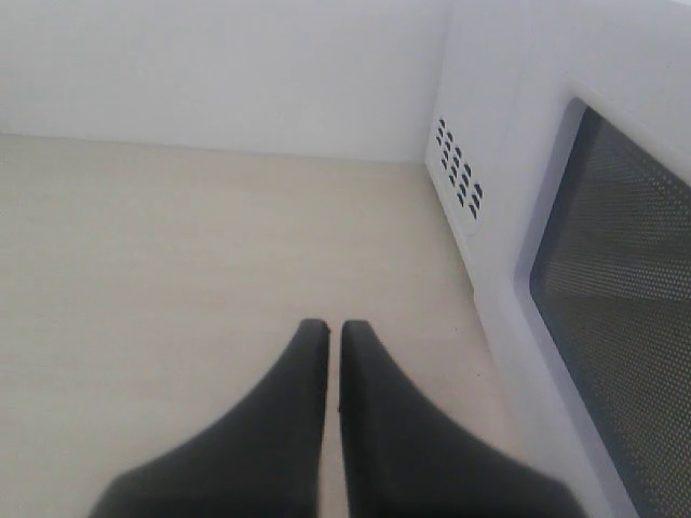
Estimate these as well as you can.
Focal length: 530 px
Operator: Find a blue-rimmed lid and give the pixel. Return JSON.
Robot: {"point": null}
Operator: What is the distance between the camera and the white wall at (217, 65)? (in millimetres) Return JSON.
Robot: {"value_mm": 599}
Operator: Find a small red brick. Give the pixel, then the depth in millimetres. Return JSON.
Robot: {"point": null, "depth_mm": null}
